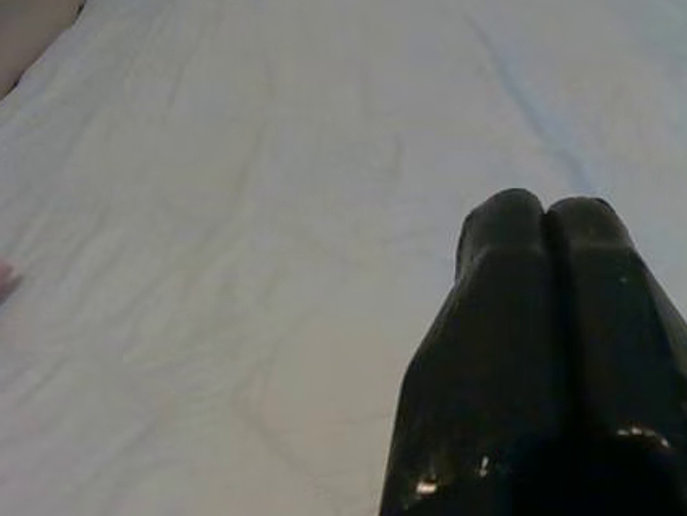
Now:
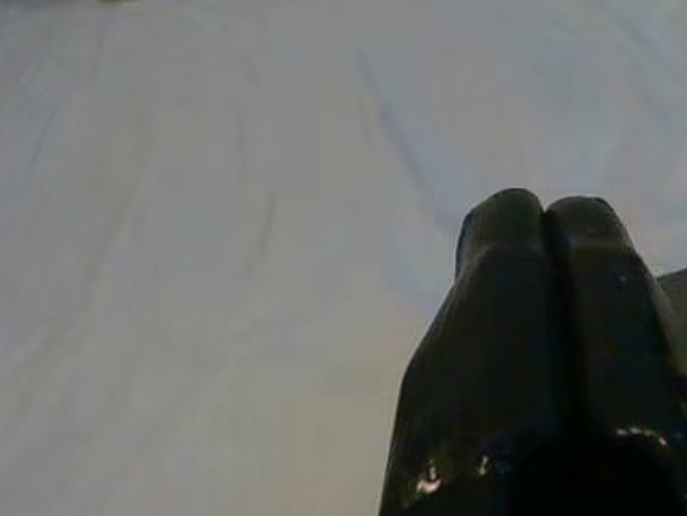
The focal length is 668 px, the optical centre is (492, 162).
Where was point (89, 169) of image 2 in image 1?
[224, 107]
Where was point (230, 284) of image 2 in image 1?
[366, 205]
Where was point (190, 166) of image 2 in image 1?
[318, 107]
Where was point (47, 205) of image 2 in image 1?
[189, 135]
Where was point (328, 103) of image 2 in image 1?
[444, 58]
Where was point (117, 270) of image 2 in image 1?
[260, 190]
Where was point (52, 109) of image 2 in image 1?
[183, 57]
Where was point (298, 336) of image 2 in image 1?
[434, 249]
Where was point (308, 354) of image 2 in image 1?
[444, 264]
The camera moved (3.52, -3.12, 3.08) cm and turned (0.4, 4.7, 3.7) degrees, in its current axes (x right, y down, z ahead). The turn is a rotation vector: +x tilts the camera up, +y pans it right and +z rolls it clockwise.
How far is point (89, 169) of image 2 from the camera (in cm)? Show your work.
Same point in image 1: (224, 107)
Lens distortion: small
Without the rotation = (224, 107) rotated by (-0.4, -4.7, -3.7) degrees = (155, 130)
Disparity in x = 155 - 89 = 66 px
Pixels from centre = 155 - 492 = -337 px
Depth = (focal length · move right - pixels from centre · move ahead) / disparity = (668 · 3.52 - (-337) · 3.08) / 66 = (2351.36 - (-1037.96)) / 66 = 3389.32 / 66 = 51.4 cm
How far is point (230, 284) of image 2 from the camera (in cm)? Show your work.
Same point in image 1: (366, 205)
Lens distortion: small
Without the rotation = (366, 205) rotated by (-0.4, -4.7, -3.7) degrees = (311, 221)
Disparity in x = 311 - 230 = 81 px
Pixels from centre = 311 - 492 = -181 px
Depth = (focal length · move right - pixels from centre · move ahead) / disparity = (668 · 3.52 - (-181) · 3.08) / 81 = (2351.36 - (-557.48)) / 81 = 2908.84 / 81 = 35.9 cm
